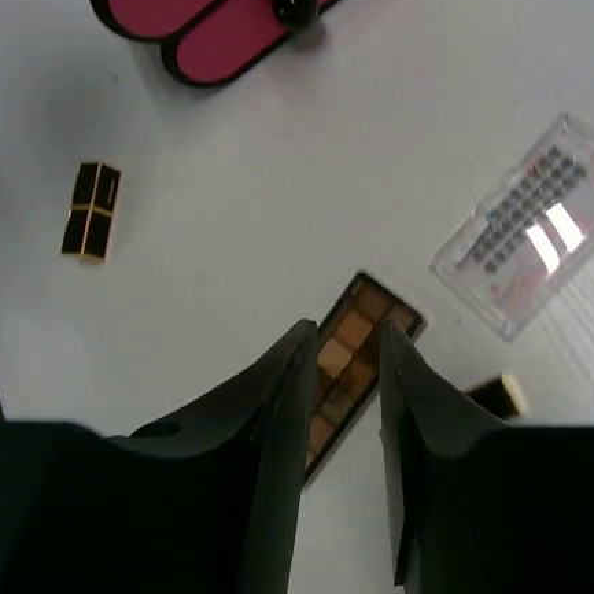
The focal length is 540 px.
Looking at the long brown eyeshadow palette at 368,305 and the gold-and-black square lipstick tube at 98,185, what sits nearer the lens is the long brown eyeshadow palette.
